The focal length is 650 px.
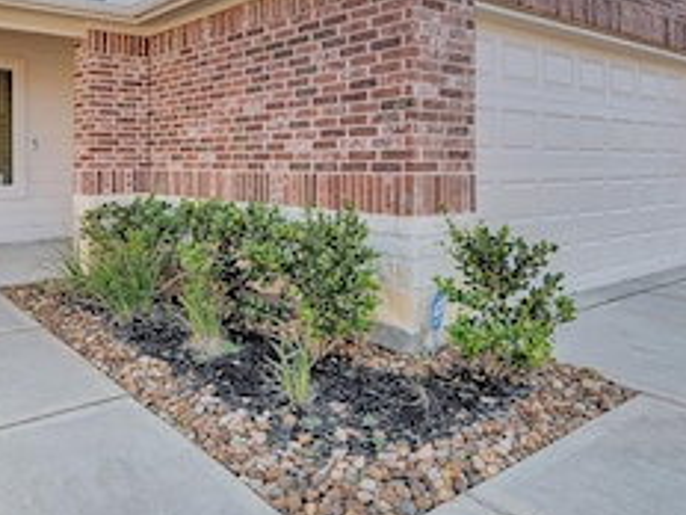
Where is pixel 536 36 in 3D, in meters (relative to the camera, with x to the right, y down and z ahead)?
(1.54, -1.87, 5.55)

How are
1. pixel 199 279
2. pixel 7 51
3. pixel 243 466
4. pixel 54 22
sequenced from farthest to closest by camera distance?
pixel 7 51 > pixel 54 22 > pixel 199 279 > pixel 243 466

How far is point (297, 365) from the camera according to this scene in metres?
3.62

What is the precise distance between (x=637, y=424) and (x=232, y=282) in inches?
101

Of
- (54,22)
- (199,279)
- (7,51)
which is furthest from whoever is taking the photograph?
(7,51)

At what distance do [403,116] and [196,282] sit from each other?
1747 millimetres

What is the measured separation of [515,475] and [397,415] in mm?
656

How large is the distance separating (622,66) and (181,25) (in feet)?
14.2

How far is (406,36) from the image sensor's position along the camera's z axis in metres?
4.17

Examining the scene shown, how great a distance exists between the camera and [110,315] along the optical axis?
5013 millimetres

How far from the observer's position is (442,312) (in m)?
4.63

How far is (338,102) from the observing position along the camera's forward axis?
466 centimetres

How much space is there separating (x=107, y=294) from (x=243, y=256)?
126cm

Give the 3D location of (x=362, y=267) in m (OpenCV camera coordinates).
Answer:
(0.07, 0.03, 4.25)

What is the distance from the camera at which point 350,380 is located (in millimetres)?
4013

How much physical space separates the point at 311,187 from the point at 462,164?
43.1 inches

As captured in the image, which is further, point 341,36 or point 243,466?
point 341,36

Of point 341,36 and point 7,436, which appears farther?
point 341,36

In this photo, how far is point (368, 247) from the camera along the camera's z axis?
4592mm

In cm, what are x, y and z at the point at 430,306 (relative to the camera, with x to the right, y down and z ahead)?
(51, 28, 454)

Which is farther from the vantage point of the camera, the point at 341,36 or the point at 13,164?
the point at 13,164

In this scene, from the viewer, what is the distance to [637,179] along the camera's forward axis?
7.11 metres

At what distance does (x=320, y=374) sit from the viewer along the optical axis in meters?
4.09
